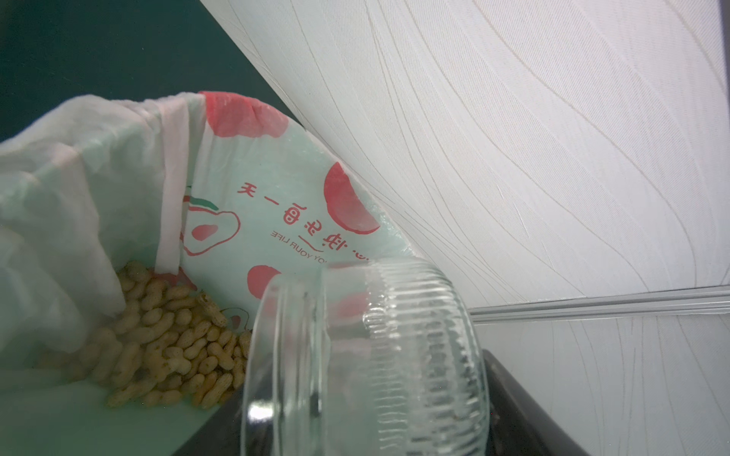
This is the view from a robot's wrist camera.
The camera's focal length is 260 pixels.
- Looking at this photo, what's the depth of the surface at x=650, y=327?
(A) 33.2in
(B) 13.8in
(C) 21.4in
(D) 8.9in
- (C) 21.4in
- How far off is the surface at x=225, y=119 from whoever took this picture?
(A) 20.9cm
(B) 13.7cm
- (B) 13.7cm
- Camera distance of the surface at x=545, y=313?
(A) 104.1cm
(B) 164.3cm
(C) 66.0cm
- (C) 66.0cm
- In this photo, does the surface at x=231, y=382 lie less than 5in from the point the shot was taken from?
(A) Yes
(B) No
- (B) No
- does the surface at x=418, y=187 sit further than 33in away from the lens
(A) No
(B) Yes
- (A) No
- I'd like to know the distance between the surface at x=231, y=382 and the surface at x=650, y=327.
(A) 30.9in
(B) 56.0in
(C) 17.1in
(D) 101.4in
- (A) 30.9in
